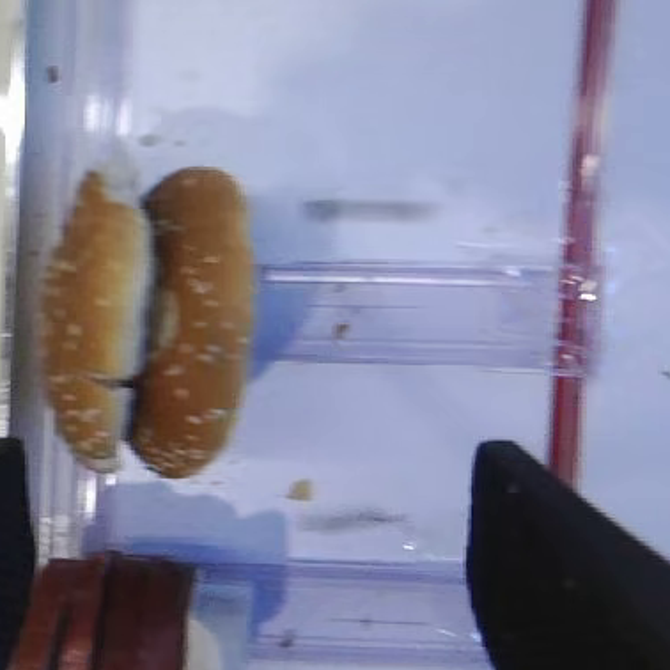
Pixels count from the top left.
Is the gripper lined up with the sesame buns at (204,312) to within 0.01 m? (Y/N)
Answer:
N
